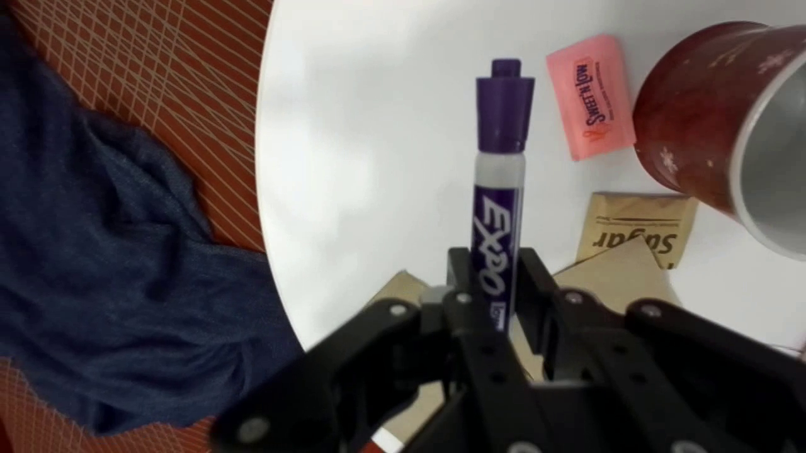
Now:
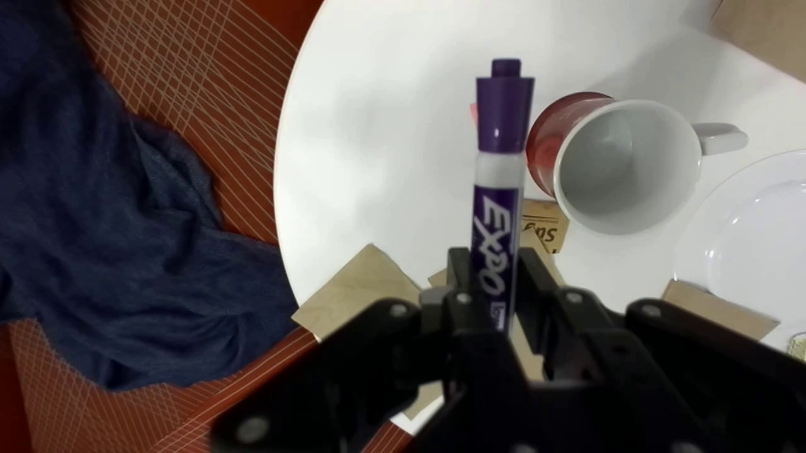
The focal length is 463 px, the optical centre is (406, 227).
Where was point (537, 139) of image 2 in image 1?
[653, 102]
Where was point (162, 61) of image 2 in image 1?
[117, 40]
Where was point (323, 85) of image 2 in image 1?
[316, 44]
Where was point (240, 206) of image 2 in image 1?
[232, 213]
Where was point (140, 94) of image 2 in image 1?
[95, 84]
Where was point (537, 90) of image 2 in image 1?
[648, 27]
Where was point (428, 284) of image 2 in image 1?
hidden
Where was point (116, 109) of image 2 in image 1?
[66, 105]
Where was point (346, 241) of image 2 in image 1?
[366, 270]
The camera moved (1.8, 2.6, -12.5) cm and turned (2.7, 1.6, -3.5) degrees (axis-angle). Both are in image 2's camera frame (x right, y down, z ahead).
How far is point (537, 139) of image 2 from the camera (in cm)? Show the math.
In image 1: (653, 102)
Lens distortion: small
Corrected for the turn = (653, 102) rotated by (-2.7, -1.6, 3.5) degrees = (640, 141)
Disparity in x = 640 - 537 = 103 px
Pixels from centre = 640 - 406 = 234 px
Depth = (focal length * move right - pixels from centre * move ahead) / disparity = (463 * 1.8 - 234 * (-12.5)) / 103 = (833.4 - (-2925)) / 103 = 3758.4 / 103 = 36.5 cm
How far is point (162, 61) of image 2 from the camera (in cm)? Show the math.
In image 1: (117, 40)
Lens distortion: small
Corrected for the turn = (117, 40) rotated by (-2.7, -1.6, 3.5) degrees = (116, 44)
Disparity in x = 116 - 162 = -46 px
Pixels from centre = 116 - 406 = -290 px
Depth = (focal length * move right - pixels from centre * move ahead) / disparity = (463 * 1.8 - (-290) * (-12.5)) / (-46) = (833.4 - 3625) / (-46) = -2791.6 / (-46) = 60.7 cm
